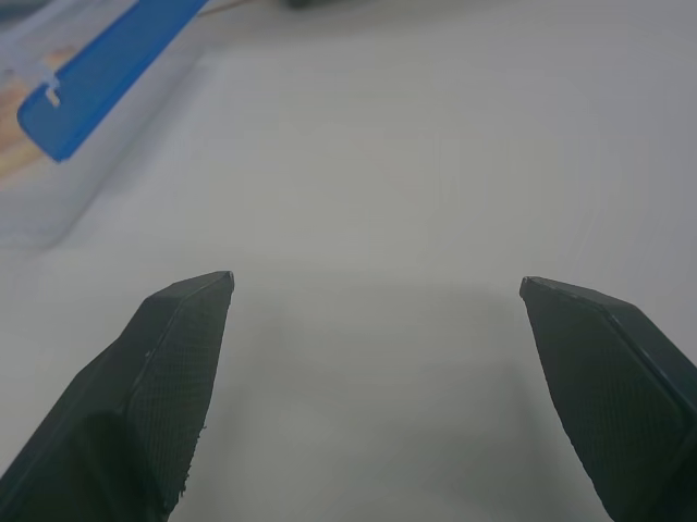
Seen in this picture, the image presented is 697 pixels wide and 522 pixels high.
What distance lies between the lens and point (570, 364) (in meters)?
0.081

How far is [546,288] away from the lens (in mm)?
91

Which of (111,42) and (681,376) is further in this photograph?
(111,42)

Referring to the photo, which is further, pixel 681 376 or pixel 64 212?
pixel 64 212

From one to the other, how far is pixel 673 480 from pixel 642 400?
11 millimetres

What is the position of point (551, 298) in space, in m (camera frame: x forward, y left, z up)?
(0.089, -0.042, -0.008)

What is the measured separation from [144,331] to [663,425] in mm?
77

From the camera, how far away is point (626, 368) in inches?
2.57

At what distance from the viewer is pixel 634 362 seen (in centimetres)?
6.4

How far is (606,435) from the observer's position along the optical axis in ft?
0.229

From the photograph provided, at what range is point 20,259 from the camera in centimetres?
19.8

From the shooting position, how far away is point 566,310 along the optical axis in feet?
0.269

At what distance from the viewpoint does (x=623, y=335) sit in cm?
6.7

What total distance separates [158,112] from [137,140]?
27mm

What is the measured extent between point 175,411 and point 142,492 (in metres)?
0.012

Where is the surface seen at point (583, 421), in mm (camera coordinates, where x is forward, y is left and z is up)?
(75, -42, -28)

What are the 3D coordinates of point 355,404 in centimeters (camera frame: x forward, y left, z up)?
(11.7, -0.2, -3.9)

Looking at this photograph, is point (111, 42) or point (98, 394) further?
point (111, 42)

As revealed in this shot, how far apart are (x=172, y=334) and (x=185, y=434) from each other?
0.018 m

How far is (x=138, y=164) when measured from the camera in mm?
232

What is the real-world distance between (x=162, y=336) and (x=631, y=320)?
75 mm
